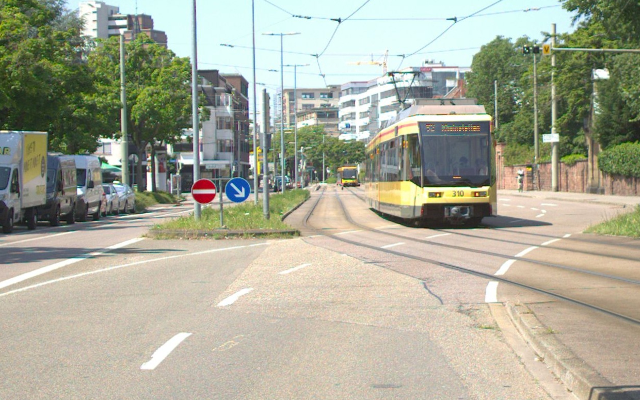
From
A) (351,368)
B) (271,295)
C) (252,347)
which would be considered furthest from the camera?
(271,295)

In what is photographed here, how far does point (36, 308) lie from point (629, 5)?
37408 millimetres

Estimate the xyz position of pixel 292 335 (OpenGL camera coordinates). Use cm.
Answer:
(-25, -122, -1603)

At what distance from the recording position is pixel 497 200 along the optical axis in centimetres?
4583

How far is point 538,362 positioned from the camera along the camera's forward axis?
44.6 ft

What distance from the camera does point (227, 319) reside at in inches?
708

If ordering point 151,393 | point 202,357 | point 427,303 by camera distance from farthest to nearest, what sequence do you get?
point 427,303 → point 202,357 → point 151,393

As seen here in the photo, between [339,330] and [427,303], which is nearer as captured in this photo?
[339,330]

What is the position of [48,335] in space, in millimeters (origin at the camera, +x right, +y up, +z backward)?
(-2505, -1244, -16422)

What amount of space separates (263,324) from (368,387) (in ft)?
17.7

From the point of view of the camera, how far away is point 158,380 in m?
12.8

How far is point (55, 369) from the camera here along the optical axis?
13.7 meters

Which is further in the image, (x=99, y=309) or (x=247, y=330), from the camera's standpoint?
(x=99, y=309)

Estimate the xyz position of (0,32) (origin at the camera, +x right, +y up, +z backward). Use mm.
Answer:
(-10719, 5587, -59755)

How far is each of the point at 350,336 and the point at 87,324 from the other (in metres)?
3.07

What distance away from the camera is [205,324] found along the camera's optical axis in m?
17.4

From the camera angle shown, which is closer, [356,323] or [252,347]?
[252,347]

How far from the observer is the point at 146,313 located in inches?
736

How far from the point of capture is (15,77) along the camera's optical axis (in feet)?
199

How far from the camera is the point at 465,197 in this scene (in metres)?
45.8

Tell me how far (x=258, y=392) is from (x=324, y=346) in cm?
307

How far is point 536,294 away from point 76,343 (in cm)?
619

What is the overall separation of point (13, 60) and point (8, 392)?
5082 centimetres
